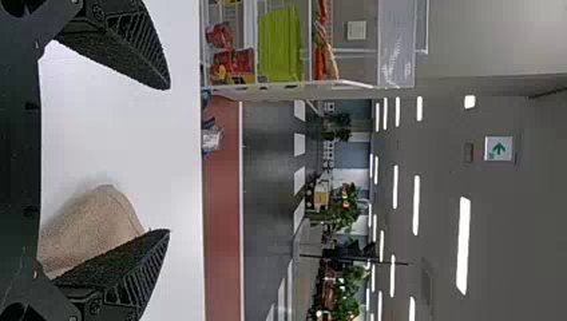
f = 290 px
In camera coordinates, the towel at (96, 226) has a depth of 297 mm.
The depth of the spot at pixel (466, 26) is 1861 mm.
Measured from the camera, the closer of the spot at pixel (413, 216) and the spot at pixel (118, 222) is the spot at pixel (118, 222).
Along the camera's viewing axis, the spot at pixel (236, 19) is 1803 mm out.
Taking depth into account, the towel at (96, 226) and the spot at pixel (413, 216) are 6722 mm apart.
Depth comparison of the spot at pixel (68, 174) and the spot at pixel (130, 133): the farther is the spot at pixel (130, 133).
